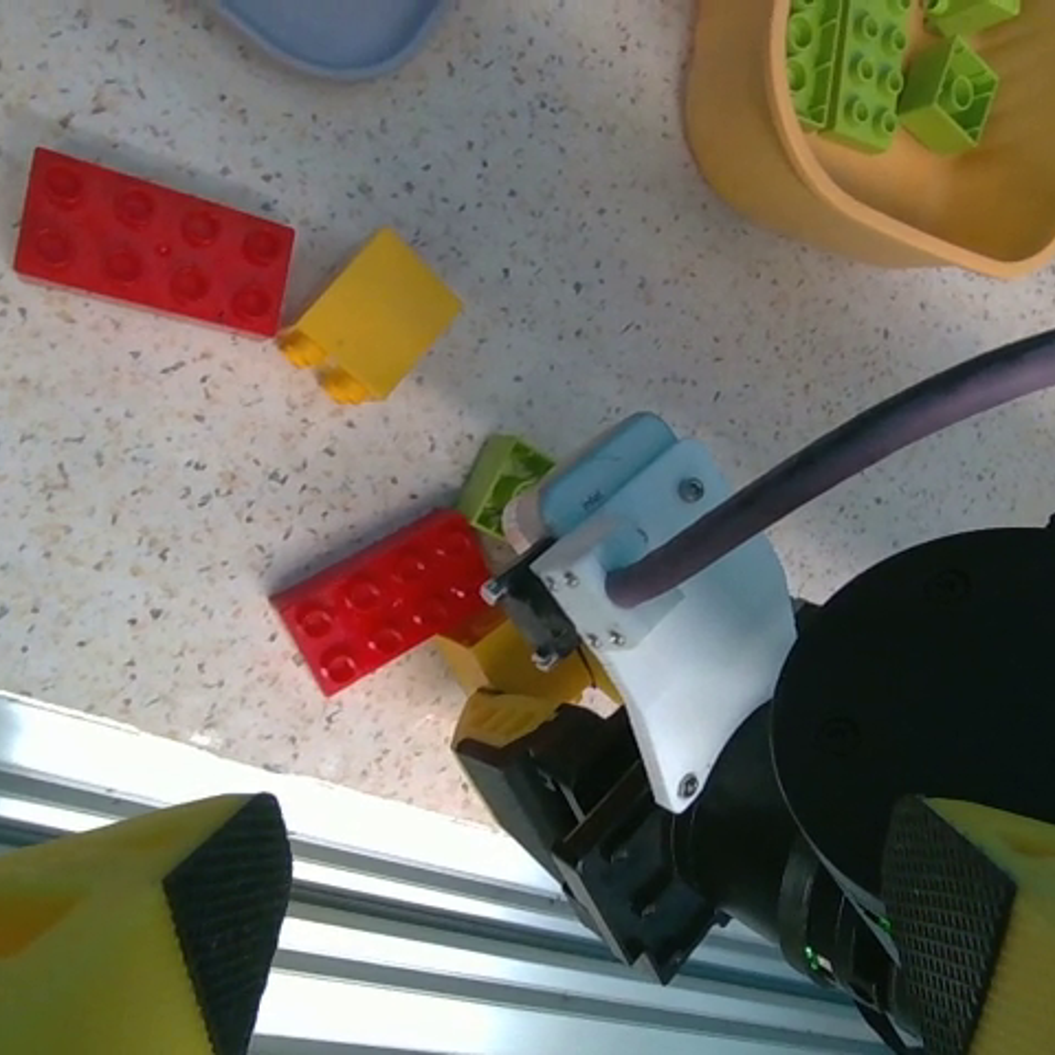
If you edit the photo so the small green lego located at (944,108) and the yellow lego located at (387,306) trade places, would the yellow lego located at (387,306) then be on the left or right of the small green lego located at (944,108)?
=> right
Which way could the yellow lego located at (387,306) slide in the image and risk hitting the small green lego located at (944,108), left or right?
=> right
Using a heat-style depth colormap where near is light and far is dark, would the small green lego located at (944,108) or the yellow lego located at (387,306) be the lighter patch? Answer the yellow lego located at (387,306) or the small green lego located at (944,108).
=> the yellow lego
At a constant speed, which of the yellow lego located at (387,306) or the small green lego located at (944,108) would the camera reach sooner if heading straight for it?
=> the yellow lego
